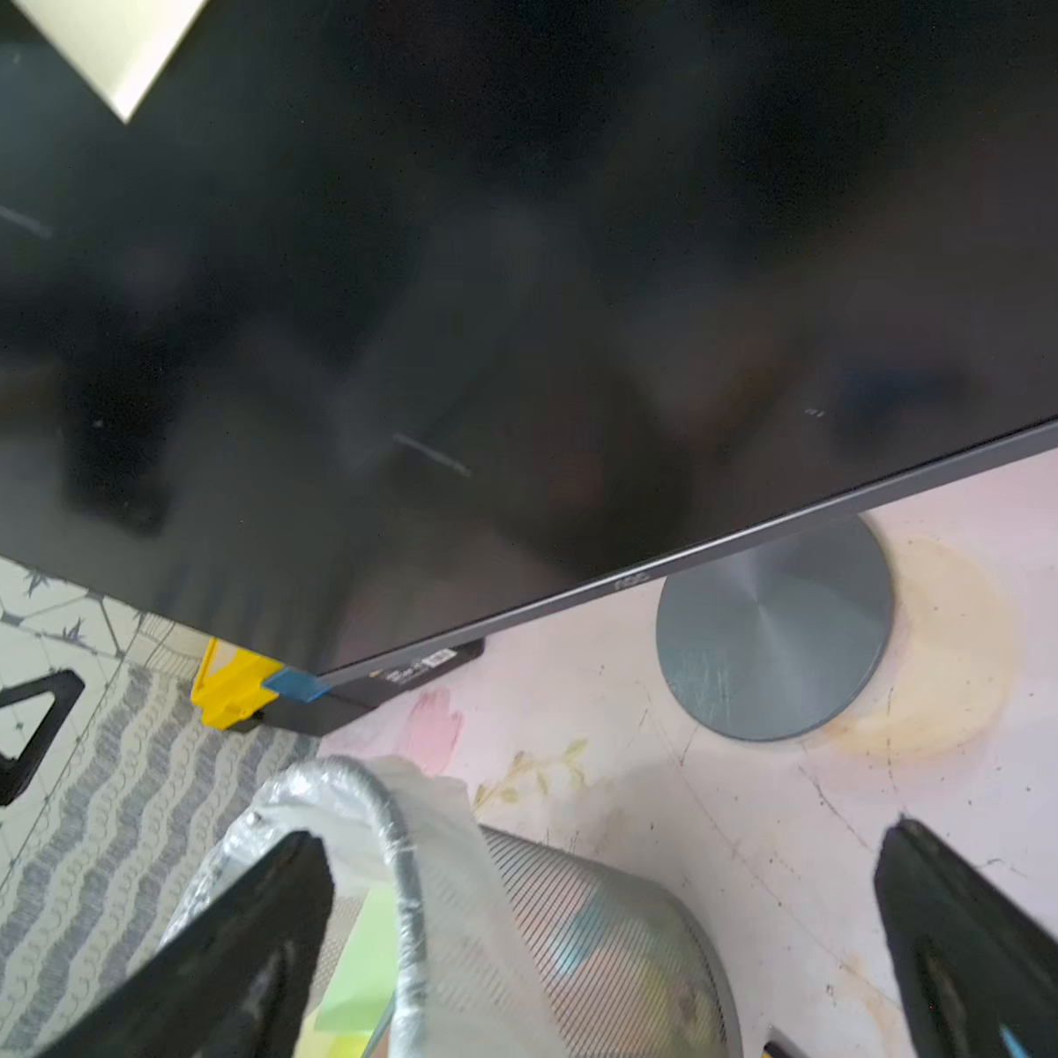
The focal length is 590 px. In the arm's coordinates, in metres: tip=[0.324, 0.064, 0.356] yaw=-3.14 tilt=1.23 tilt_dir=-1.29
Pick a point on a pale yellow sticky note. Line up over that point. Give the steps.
Pale yellow sticky note: at (119, 38)
Spot straight below the gripper: (998, 980)
Offset right in the image ≈ -0.053 m
Offset up in the image ≈ 0.147 m
Image right, in the arm's axes = (cos(yaw), sin(yaw)) = (cos(-3.14), sin(-3.14)) = (-1.000, -0.002)
Image up, in the arm's axes = (-sin(yaw), cos(yaw)) = (0.002, -1.000)
Move = offset right × image right + offset up × image up = -0.053 × (-1.000, -0.002) + 0.147 × (0.002, -1.000) = (0.053, -0.147) m
Goal = tip + move = (0.324, 0.064) + (0.053, -0.147) = (0.377, -0.083) m
Distance to move = √(0.053² + (-0.147)²) = 0.156 m
Lined up to begin with (within 0.02 m)? 0.156 ≥ 0.02, so no
